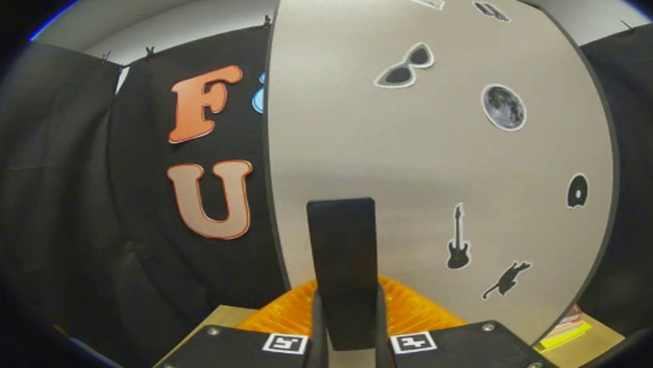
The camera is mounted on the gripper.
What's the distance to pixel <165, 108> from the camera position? about 0.663 m
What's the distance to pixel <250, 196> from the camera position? about 0.723 m
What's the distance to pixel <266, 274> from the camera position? about 0.762 m
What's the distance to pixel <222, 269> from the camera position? about 0.763 m
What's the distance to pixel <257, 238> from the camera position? about 0.742 m
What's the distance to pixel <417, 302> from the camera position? about 0.102 m
